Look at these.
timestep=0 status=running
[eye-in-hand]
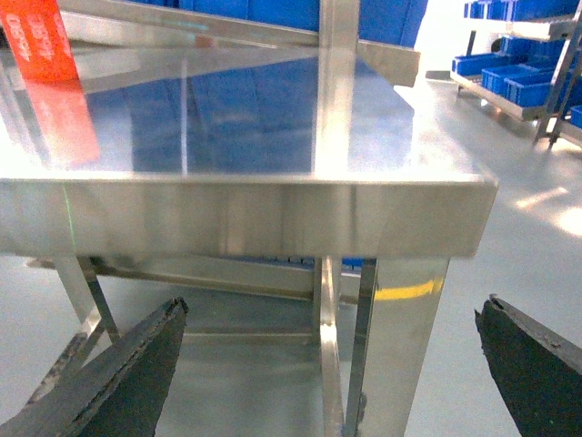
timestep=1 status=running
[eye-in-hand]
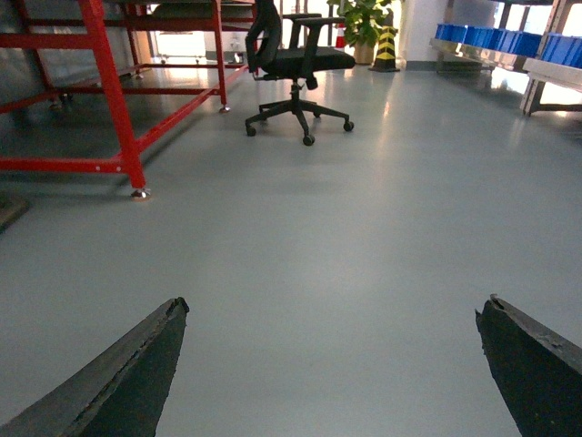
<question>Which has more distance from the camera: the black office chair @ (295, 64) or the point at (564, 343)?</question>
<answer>black office chair @ (295, 64)</answer>
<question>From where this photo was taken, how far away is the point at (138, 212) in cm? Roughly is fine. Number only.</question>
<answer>136</answer>
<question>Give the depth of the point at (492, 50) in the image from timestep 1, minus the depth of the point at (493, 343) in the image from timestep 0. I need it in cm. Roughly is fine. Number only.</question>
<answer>269</answer>
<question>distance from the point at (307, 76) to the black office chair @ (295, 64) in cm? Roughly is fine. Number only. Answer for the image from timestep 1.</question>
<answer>9</answer>
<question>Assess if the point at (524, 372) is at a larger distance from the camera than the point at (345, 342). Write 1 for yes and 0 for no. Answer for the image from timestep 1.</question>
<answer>0</answer>
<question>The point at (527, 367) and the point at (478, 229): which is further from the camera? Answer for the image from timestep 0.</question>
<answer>point at (478, 229)</answer>
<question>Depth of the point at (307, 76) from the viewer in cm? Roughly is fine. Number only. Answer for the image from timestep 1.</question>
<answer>190</answer>
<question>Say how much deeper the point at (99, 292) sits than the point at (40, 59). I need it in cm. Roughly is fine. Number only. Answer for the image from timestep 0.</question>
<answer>54</answer>
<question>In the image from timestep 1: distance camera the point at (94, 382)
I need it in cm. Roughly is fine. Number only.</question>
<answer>7</answer>
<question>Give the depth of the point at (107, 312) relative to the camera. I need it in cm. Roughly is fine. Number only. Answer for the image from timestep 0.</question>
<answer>95</answer>
